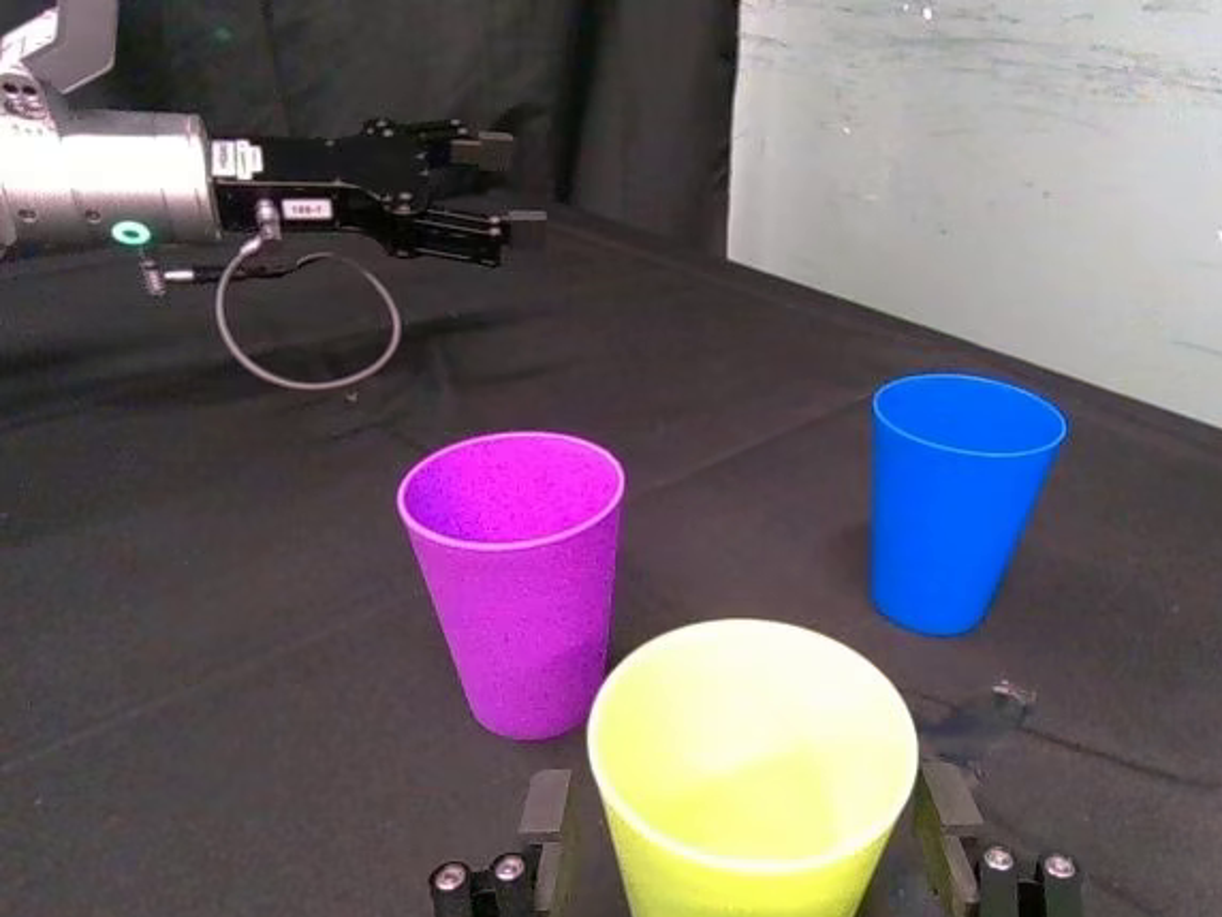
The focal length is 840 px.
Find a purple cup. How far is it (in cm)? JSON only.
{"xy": [509, 518], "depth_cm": 27.3}
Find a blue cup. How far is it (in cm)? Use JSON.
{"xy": [936, 561], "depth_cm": 28.8}
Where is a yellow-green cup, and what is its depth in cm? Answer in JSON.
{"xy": [753, 747], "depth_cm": 18.4}
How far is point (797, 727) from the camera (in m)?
0.181
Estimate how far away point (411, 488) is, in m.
0.239
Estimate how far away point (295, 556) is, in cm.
34.5
